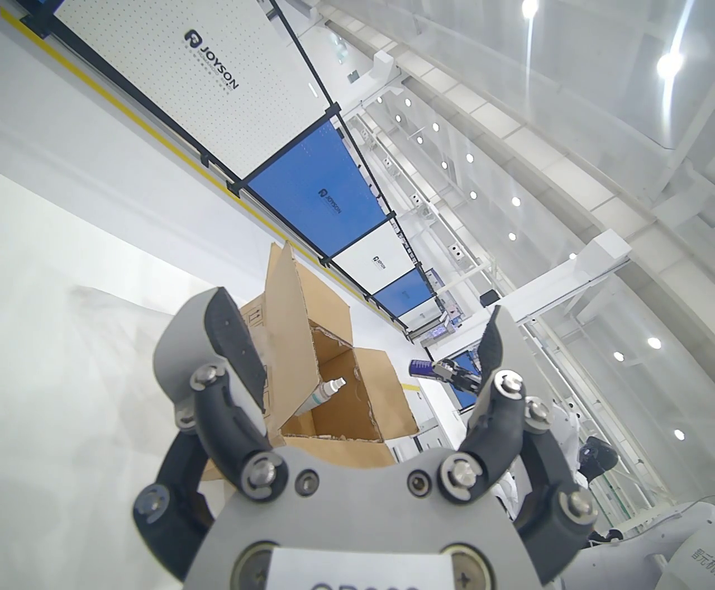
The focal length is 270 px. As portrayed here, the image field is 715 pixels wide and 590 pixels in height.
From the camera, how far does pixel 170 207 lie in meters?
1.54

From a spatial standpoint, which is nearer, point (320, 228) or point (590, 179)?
point (320, 228)

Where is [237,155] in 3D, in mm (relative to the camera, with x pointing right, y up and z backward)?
(-1071, 1189, -2204)

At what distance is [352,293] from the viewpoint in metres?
4.20

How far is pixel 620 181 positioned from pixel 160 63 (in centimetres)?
598.7

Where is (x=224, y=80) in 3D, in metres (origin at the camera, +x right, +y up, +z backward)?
(-0.968, 1.494, -1.754)

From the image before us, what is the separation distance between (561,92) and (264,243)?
5262mm

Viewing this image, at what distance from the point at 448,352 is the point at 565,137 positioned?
467.5 cm

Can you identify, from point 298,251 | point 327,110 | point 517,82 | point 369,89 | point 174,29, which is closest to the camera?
point 174,29

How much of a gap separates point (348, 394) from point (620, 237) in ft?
17.51

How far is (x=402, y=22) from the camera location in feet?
19.84

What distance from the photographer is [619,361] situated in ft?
18.08

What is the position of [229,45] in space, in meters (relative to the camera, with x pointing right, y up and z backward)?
(-0.873, 1.619, -1.609)

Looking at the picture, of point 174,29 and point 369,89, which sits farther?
point 369,89

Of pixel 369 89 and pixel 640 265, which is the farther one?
pixel 369 89

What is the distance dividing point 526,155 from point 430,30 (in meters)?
3.78

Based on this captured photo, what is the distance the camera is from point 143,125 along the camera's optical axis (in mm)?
1690

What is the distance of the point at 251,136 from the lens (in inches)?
83.34

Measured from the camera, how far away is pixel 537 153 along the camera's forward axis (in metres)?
5.02

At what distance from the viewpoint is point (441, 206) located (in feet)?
23.68

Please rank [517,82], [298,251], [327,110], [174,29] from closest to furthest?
1. [174,29]
2. [327,110]
3. [298,251]
4. [517,82]

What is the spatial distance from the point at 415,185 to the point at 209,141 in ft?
19.23

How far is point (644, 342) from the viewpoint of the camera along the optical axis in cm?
468.9
